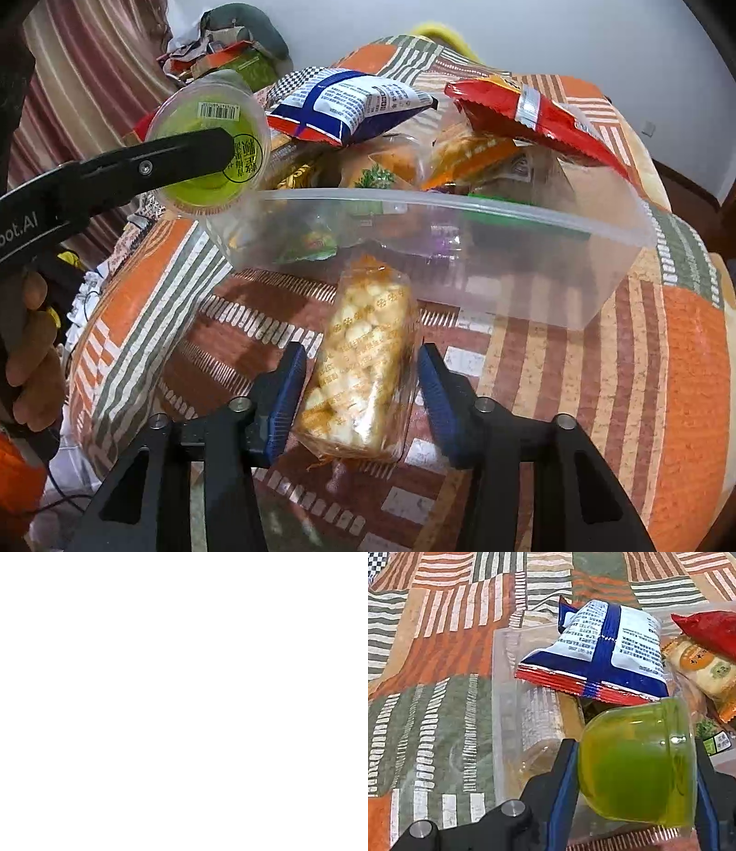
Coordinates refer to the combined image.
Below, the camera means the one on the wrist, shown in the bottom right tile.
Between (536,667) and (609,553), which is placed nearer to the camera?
(536,667)

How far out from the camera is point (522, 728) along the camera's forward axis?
17.8cm

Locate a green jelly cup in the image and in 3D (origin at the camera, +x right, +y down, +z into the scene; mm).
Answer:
(639, 765), at (27, 20, 97)

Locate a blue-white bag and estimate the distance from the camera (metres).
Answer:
(598, 658), 0.181 metres

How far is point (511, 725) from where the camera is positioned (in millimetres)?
184

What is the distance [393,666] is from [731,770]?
445 millimetres

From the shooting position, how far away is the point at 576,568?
535mm

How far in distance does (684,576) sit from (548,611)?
0.961 ft

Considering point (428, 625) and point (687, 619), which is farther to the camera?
point (428, 625)

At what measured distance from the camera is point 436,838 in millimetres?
75

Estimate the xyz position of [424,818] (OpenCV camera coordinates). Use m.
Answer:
(-0.104, 0.091, 0.227)

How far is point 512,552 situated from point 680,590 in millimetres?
325

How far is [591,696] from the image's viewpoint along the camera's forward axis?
0.560 ft

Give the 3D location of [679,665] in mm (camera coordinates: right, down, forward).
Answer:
(99, -28, 235)

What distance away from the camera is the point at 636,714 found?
0.343 ft

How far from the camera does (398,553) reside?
2.007 feet

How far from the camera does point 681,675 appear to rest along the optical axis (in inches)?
8.95

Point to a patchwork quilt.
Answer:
(389, 695)

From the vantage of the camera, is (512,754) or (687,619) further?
(687,619)

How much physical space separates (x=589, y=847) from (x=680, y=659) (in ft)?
0.518
